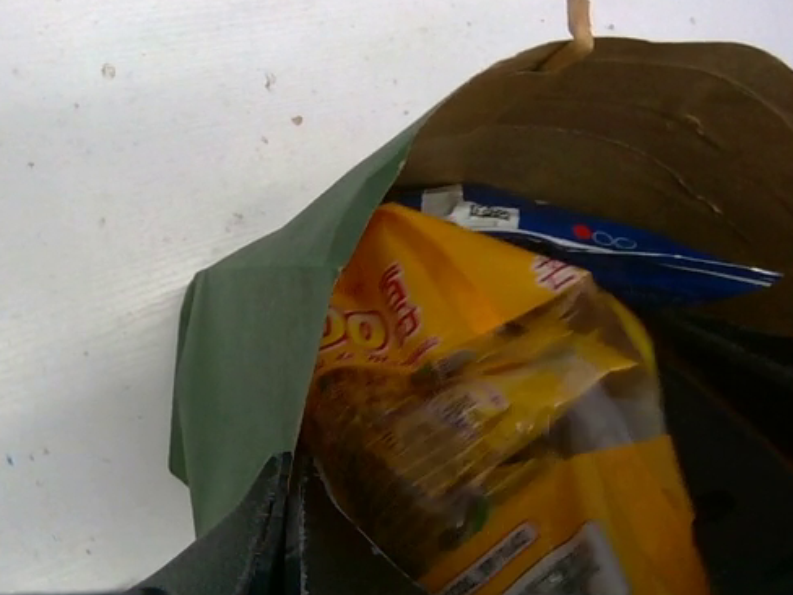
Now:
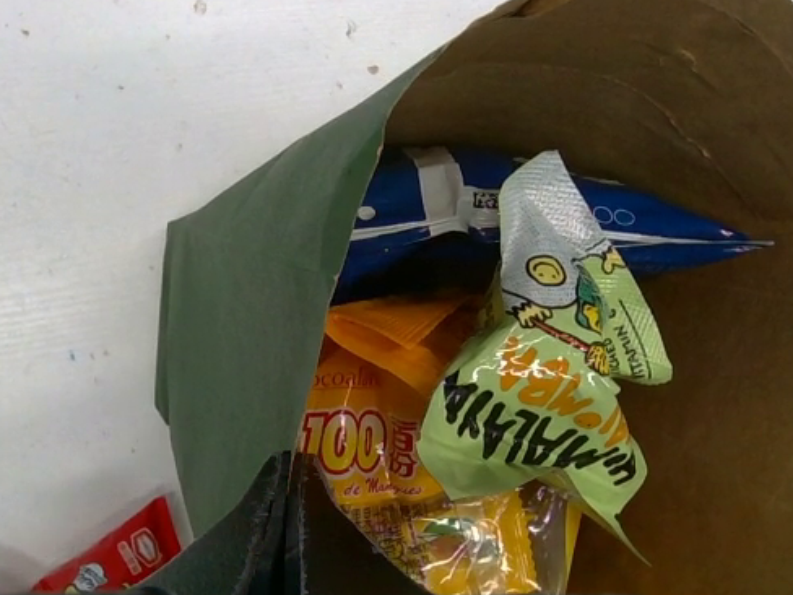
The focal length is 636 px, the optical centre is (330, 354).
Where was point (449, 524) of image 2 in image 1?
out of view
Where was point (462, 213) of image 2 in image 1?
moved
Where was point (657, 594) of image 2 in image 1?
out of view
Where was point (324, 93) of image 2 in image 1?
[249, 149]
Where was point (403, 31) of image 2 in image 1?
[324, 78]
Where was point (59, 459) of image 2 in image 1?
[7, 573]
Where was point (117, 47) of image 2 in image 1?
[22, 122]
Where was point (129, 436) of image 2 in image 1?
[82, 537]
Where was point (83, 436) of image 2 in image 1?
[31, 544]
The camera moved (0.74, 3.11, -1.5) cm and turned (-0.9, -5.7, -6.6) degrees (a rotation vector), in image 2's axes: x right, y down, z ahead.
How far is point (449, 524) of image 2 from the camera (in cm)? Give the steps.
Same point in image 1: out of view, so can't triangulate
Estimated depth ≈ 17.1 cm
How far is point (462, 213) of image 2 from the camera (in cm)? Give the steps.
Same point in image 1: it moved, so can't triangulate
Estimated depth ≈ 16.9 cm
